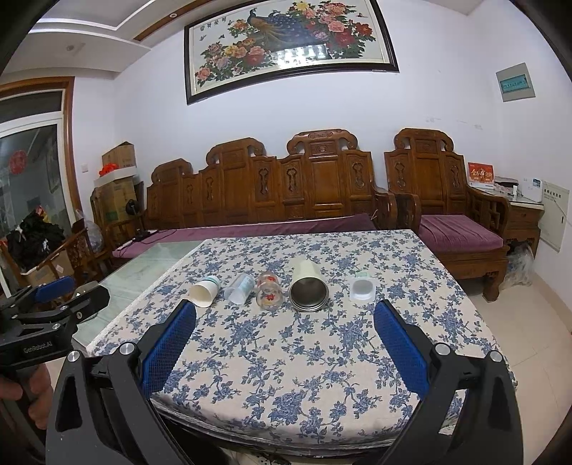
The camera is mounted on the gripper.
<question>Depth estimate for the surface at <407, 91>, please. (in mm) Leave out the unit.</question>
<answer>1211</answer>
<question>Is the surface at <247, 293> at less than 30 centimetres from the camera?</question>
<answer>no</answer>
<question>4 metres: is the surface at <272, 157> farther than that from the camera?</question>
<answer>no</answer>
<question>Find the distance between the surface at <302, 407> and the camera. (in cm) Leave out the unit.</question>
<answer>26.8</answer>
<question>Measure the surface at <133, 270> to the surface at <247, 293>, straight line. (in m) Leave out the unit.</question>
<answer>0.673</answer>
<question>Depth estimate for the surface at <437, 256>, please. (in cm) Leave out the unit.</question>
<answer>89.6</answer>
